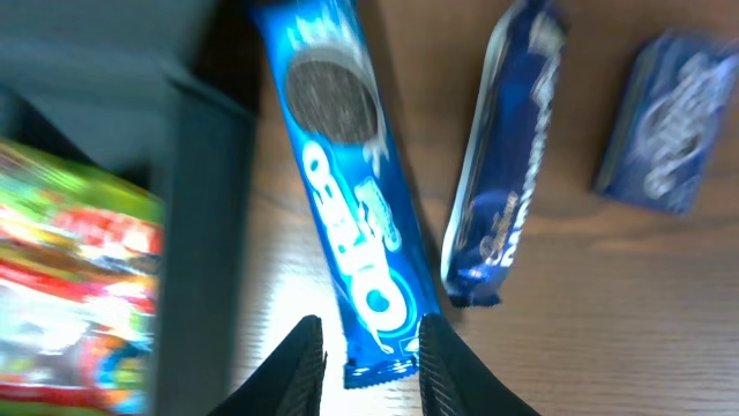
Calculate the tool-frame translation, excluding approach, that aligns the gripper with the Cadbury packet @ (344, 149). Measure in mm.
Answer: The in-plane displacement from the gripper axis to the Cadbury packet @ (344, 149) amounts to 9 mm to the left and 28 mm up.
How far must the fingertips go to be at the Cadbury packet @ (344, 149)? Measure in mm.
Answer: Approximately 84 mm.
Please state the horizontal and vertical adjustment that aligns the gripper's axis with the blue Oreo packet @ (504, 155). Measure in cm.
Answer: Go 6.2 cm to the right and 2.2 cm up.
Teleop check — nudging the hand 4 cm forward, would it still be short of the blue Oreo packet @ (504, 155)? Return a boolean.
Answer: true
